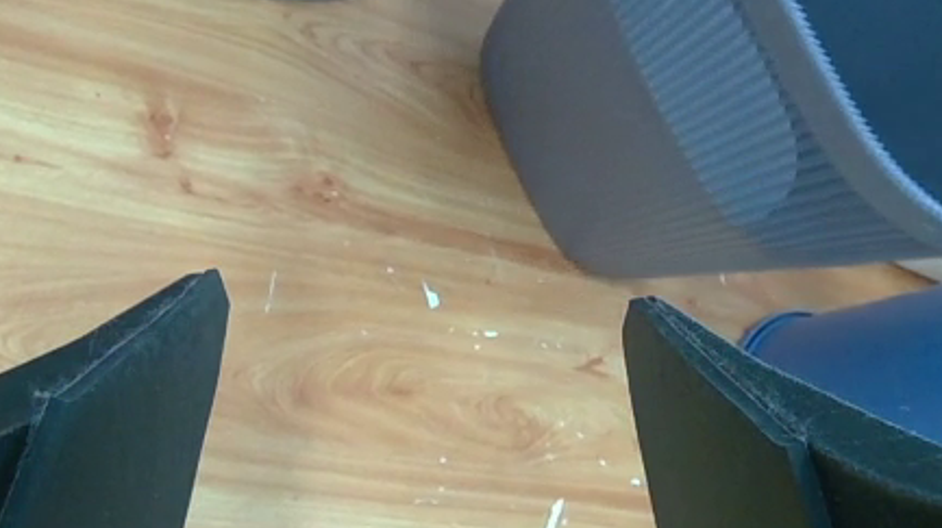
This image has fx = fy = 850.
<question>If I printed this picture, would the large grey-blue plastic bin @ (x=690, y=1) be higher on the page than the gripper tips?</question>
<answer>yes</answer>
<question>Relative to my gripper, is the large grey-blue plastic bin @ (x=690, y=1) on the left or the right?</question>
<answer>right</answer>
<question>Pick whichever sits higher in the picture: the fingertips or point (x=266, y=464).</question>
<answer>the fingertips</answer>
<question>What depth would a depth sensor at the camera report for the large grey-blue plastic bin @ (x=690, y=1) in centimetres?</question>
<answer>about 32.5 centimetres</answer>
